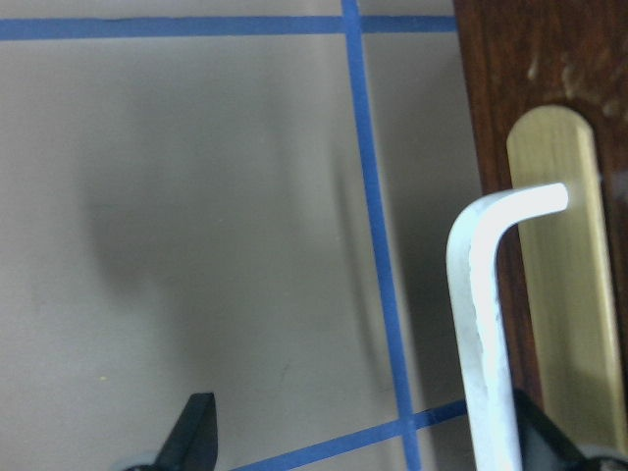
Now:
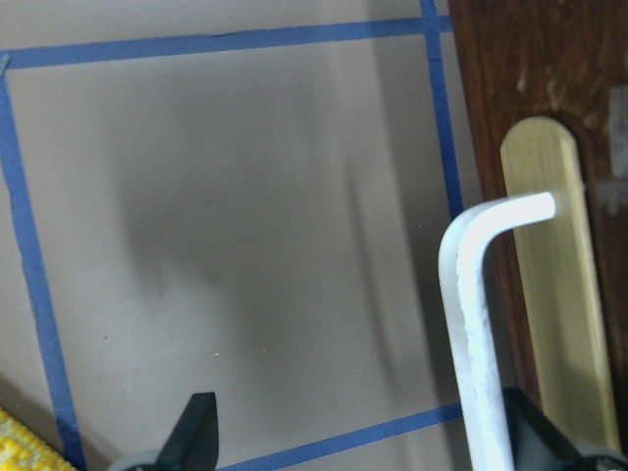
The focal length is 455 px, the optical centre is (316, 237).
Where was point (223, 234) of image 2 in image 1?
[112, 242]
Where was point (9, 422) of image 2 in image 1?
out of view
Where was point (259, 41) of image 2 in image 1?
[160, 30]
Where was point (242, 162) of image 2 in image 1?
[137, 162]
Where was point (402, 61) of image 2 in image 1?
[321, 61]
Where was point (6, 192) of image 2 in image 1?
out of view
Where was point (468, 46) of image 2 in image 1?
moved
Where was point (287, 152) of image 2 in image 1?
[189, 153]
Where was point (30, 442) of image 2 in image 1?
out of view
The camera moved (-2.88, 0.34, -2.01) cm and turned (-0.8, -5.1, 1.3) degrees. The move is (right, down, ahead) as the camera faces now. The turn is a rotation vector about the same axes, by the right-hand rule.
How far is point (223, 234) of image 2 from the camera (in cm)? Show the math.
In image 1: (112, 242)
Lens distortion: small
Without the rotation = (112, 242) rotated by (0.8, 5.1, -1.3) degrees = (159, 240)
Parallax in x = 159 - 223 = -64 px
Pixels from centre = 159 - 316 = -157 px
Depth = (focal length · move right - pixels from centre · move ahead) / parallax = (455 · (-2.88) - (-157) · (-2.01)) / (-64) = (-1310.4 - 315.57) / (-64) = -1625.97 / (-64) = 25.4 cm
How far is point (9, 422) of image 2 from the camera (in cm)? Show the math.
In image 1: out of view, so can't triangulate
Depth ≈ 22.9 cm
